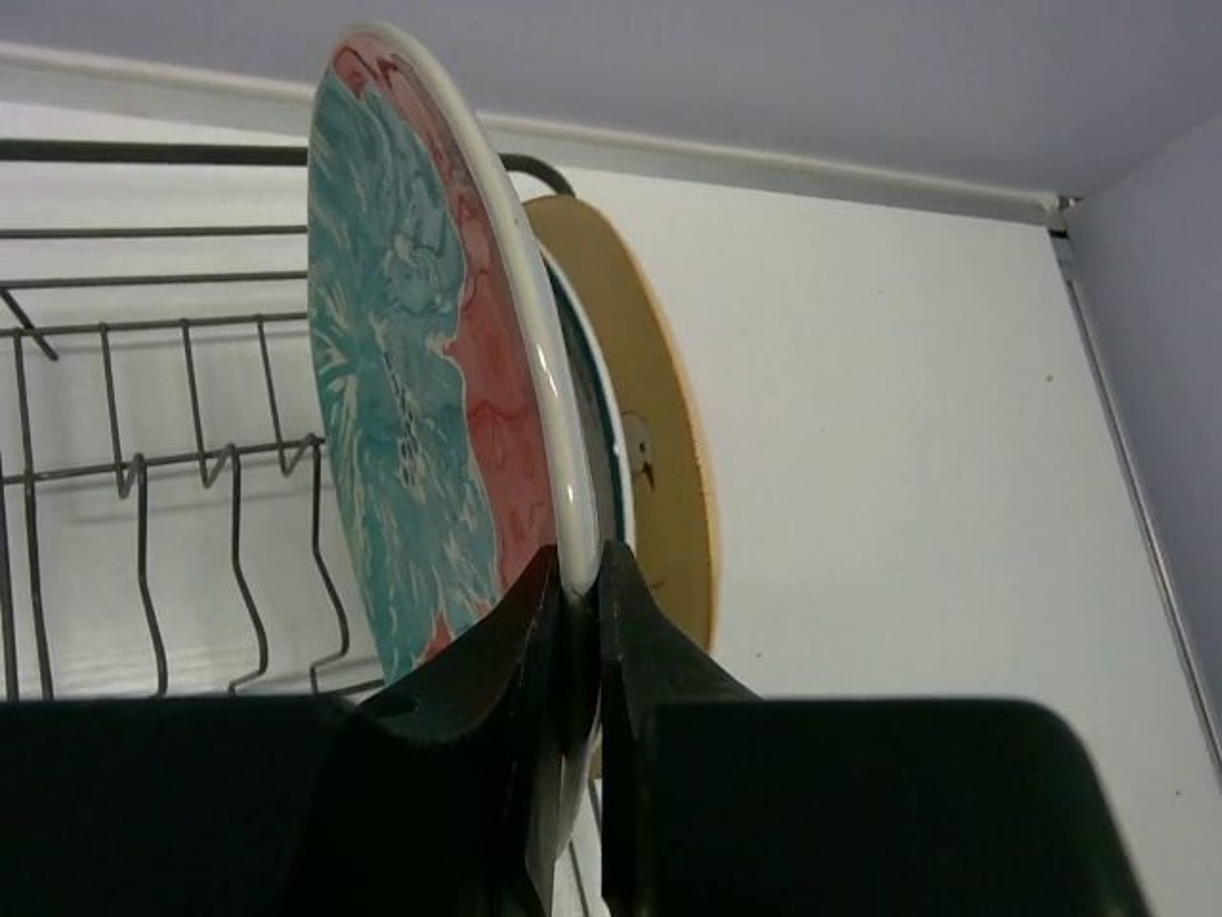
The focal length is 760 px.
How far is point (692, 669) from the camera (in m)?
0.09
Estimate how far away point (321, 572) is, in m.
0.34
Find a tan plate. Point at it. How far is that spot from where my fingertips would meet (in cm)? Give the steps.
Where the fingertips would meet: pixel (588, 561), depth ≈ 14.9 cm
Tan plate: pixel (669, 457), depth ≈ 19.0 cm
Ahead = object depth - fingertip depth = 19.0 - 14.9 = 4.1 cm
Right of the fingertips ≈ 1.9 cm
Down from the fingertips ≈ -2.1 cm
Distance = √(ahead² + right² + down²) = √(4.1² + 1.9² + (-2.1)²) = 5.0 cm
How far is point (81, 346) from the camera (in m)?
0.33
